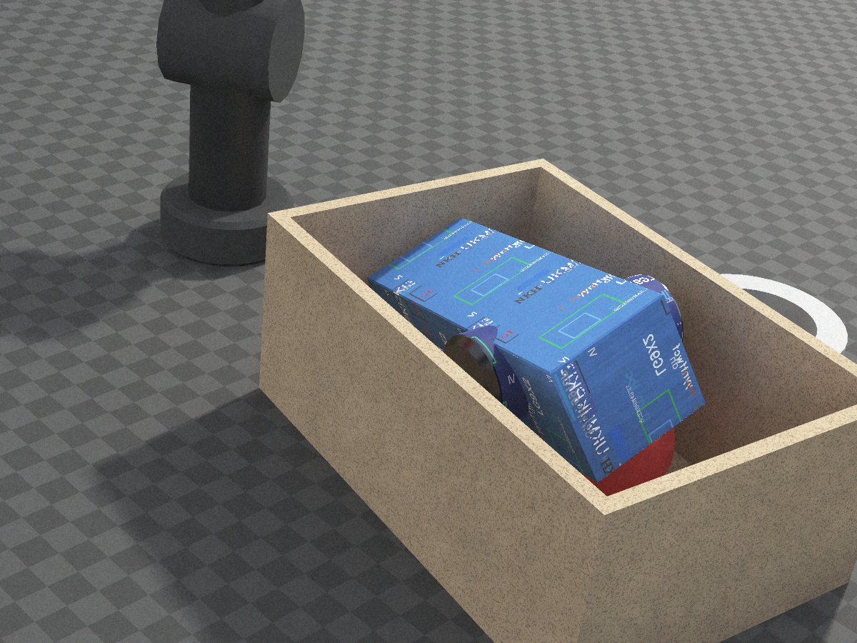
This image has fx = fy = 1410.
extra depth of pixel (207, 433) over pixel (493, 638): 123 millimetres
extra depth of pixel (653, 71) over the box @ (554, 339): 710 millimetres
extra depth of pixel (131, 103) over pixel (443, 281): 403 millimetres
distance from camera to pixel (750, 167): 1227 millimetres
sensor-to-pixel (460, 293) distance: 783 millimetres
